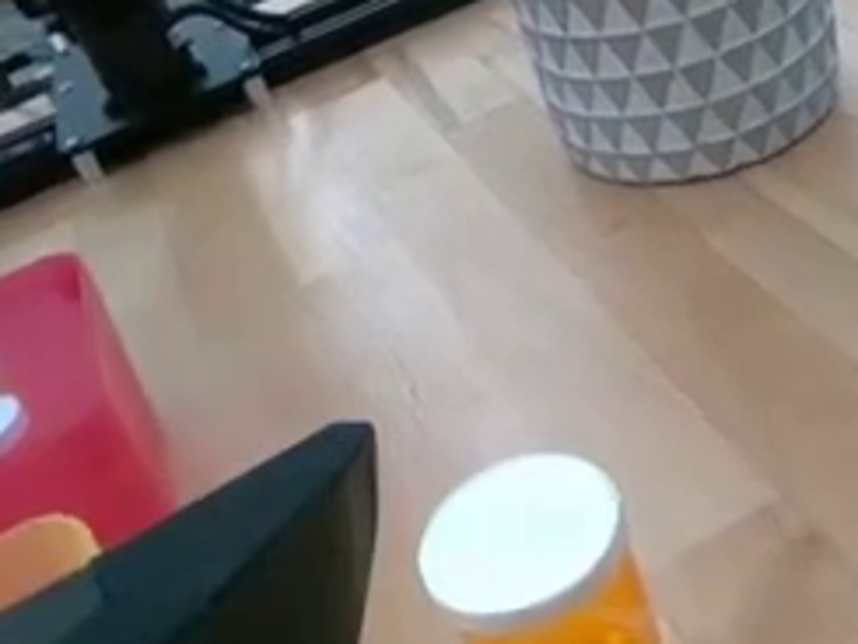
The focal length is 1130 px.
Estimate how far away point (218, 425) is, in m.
0.427
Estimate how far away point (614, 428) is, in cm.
36.2
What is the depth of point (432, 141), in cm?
58.3
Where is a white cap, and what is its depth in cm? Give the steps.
Pixel: (520, 551)
Edges: (427, 590), (618, 494)
Span in the image = √((618 − 427)² + (590 − 494)²) = 214 px
Physical span ≈ 4.5 cm
Depth = focal length × physical span / span in the image = 1130 × 4.5 / 214 = 23.8 cm
